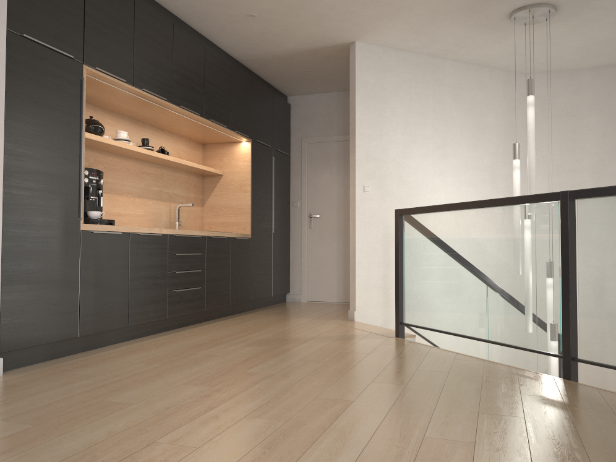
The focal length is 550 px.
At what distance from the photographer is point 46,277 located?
328cm

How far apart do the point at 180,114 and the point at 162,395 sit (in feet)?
9.65

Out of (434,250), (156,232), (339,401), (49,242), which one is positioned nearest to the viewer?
(339,401)

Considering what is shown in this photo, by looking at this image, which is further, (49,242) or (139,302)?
(139,302)

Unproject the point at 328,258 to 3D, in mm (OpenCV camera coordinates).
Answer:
(264, 354, 6994)

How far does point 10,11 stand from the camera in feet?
10.00

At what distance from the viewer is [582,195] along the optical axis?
9.32ft

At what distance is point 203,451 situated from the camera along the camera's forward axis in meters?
1.87

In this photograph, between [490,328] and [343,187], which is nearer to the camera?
[490,328]

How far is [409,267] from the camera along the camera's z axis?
165 inches

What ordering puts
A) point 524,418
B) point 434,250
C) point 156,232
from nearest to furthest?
point 524,418, point 434,250, point 156,232

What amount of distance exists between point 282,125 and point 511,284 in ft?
14.1

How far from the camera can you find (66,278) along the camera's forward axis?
3.43m

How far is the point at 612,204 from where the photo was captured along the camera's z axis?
8.91 feet

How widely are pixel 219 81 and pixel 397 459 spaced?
434 centimetres

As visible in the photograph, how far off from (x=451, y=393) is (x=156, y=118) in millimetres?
3630

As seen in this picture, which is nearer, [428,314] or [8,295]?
[8,295]

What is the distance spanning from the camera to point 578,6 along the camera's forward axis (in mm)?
4545

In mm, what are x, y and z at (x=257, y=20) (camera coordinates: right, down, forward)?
(-445, -1856, 4832)

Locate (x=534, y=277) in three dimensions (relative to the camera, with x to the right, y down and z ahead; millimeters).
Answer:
(1291, 265, 3139)

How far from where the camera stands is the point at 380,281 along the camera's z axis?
5.36 metres

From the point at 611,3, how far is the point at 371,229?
2760 mm

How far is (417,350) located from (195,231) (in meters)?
2.26
